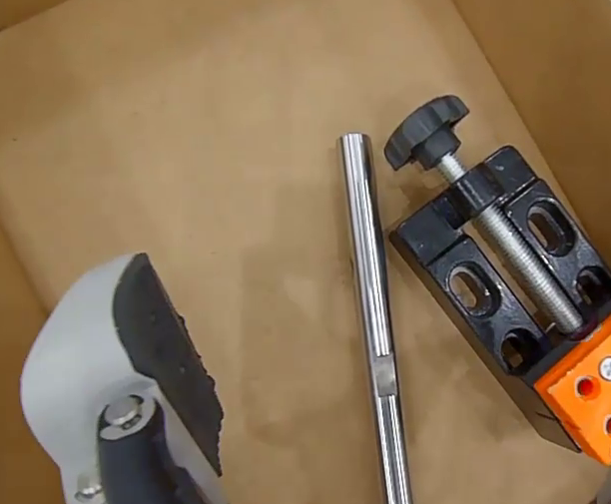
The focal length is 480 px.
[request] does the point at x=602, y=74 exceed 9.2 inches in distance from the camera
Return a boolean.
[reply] False
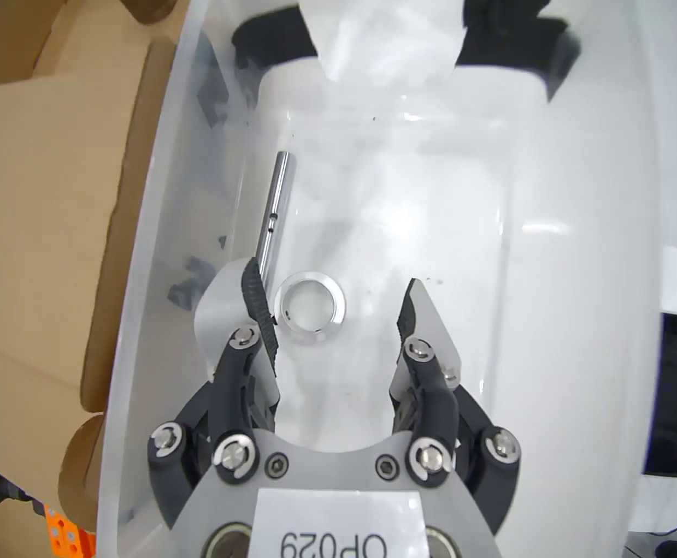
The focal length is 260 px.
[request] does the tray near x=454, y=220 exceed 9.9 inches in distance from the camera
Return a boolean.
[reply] False
